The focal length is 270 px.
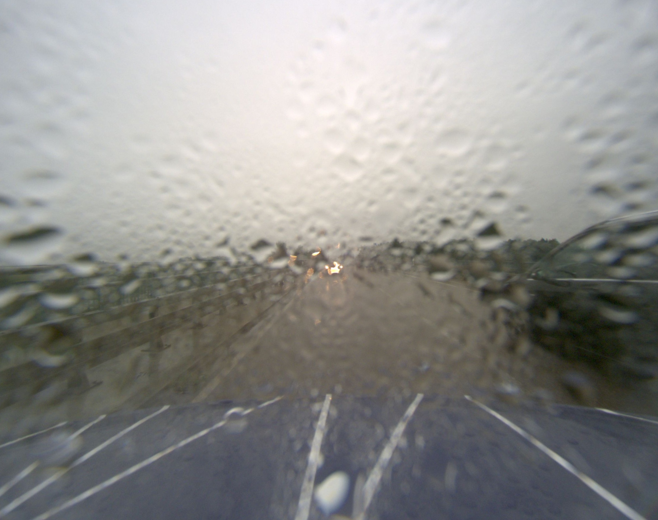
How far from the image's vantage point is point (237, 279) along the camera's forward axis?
1531 centimetres

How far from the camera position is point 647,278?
2624 mm

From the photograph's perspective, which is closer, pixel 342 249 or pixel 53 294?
pixel 53 294

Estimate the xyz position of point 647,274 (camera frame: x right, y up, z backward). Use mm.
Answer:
(2978, -131, -2515)

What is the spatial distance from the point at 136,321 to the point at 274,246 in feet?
186

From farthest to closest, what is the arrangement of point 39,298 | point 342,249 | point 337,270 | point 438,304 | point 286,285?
1. point 342,249
2. point 337,270
3. point 286,285
4. point 438,304
5. point 39,298

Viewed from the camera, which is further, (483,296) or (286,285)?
(286,285)

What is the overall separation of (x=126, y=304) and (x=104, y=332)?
4513 mm

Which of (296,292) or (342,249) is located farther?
(342,249)

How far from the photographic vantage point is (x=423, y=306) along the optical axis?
8.20 metres

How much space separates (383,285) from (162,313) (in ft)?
35.8

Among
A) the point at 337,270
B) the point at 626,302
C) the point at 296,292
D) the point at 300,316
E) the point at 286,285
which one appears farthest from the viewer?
the point at 337,270

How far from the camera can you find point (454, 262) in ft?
57.7

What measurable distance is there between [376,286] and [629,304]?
35.7ft

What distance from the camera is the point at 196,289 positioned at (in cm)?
1084

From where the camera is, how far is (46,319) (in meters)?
5.18

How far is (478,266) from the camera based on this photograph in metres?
13.0

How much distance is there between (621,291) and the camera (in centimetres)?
275

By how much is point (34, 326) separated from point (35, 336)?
0.61 ft

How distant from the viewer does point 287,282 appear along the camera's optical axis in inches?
643

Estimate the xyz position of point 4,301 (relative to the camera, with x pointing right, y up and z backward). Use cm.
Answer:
(-540, -68, -454)

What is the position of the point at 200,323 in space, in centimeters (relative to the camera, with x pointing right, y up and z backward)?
(-249, -124, -530)

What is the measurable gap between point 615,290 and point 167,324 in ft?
19.0
